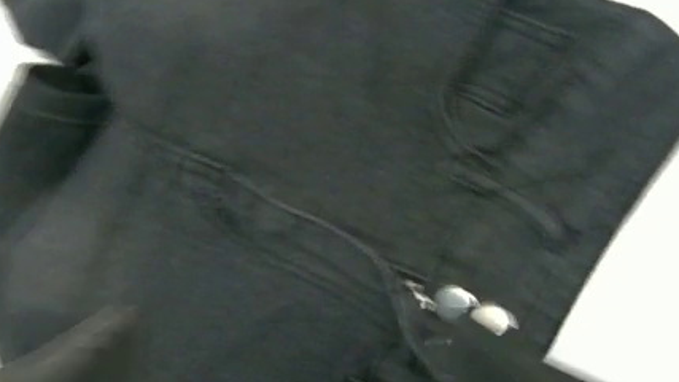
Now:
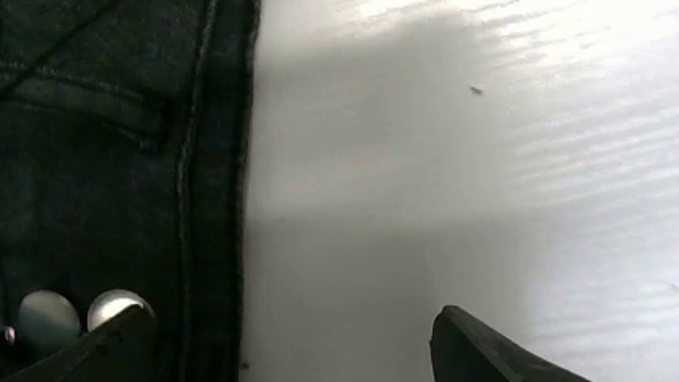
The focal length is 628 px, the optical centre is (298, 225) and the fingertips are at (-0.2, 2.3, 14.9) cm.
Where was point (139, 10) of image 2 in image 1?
[578, 185]
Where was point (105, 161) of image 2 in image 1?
[525, 243]
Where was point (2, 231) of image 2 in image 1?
[451, 251]
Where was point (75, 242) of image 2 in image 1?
[487, 273]
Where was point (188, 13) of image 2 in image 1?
[601, 196]
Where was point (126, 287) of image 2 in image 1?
[501, 304]
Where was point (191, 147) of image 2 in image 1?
[570, 257]
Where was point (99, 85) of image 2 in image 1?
[543, 208]
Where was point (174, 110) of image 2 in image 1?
[572, 236]
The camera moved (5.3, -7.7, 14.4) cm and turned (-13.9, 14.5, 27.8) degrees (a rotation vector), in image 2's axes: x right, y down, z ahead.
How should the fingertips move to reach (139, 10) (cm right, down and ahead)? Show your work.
Same point in image 1: (578, 185)
Lens distortion: small
With the camera's turn undone = (578, 185) rotated by (13.9, -14.5, -27.8) degrees = (335, -51)
Parallax in x = 335 - 139 = 196 px
Pixels from centre = 335 - 298 = 37 px
Depth = (focal length · move right - pixels from centre · move ahead) / parallax = (628 · 5.3 - 37 · 14.4) / 196 = (3328.4 - 532.8) / 196 = 2795.6 / 196 = 14.3 cm
Right of the camera = (x - centre x) · depth / focal length = (139 - 298) · 14.3 / 628 = -3.6 cm
Down from the camera = (y - centre y) · depth / focal length = (10 - 225) · 14.3 / 628 = -4.9 cm
Offset = (right, down, depth) - fingertips = (-3.6, -4.9, 14.3) - (-0.2, 2.3, 14.9) = (-3.4, -7.2, -0.6) cm
Is that point where the fingertips would close? no
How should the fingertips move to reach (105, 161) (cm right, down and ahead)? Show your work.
Same point in image 1: (525, 243)
Lens distortion: small
With the camera's turn undone = (525, 243) rotated by (13.9, -14.5, -27.8) degrees = (314, 27)
Parallax in x = 314 - 105 = 209 px
Pixels from centre = 314 - 298 = 16 px
Depth = (focal length · move right - pixels from centre · move ahead) / parallax = (628 · 5.3 - 16 · 14.4) / 209 = (3328.4 - 230.4) / 209 = 3098 / 209 = 14.8 cm
Right of the camera = (x - centre x) · depth / focal length = (105 - 298) · 14.8 / 628 = -4.5 cm
Down from the camera = (y - centre y) · depth / focal length = (161 - 225) · 14.8 / 628 = -1.5 cm
Offset = (right, down, depth) - fingertips = (-4.5, -1.5, 14.8) - (-0.2, 2.3, 14.9) = (-4.3, -3.8, -0.1) cm
Is that point where the fingertips would close? no
